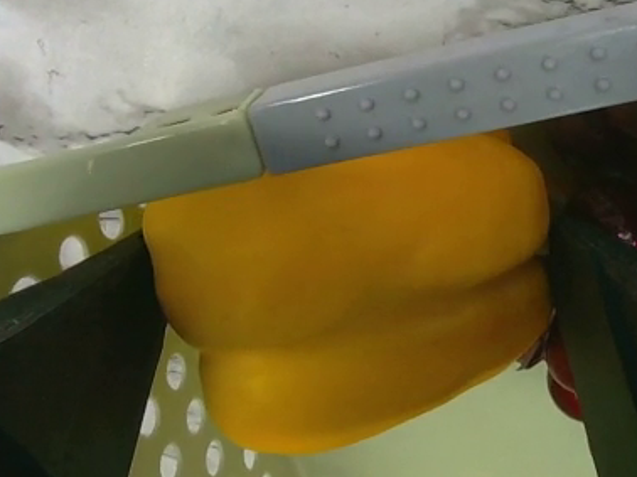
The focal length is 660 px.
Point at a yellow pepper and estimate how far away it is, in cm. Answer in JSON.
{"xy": [349, 294], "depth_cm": 11.8}
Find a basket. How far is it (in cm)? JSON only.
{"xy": [492, 471], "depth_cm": 22.2}
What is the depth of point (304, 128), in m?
0.094
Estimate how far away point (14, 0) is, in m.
0.176
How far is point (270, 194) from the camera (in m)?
0.119
